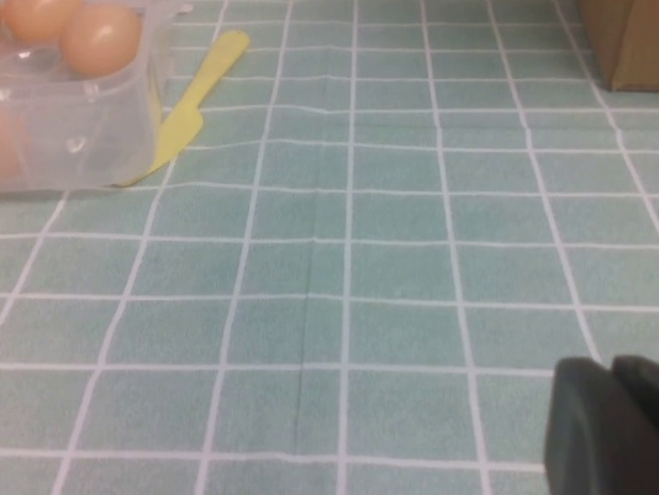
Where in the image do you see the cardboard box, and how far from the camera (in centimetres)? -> (657, 20), 40 cm
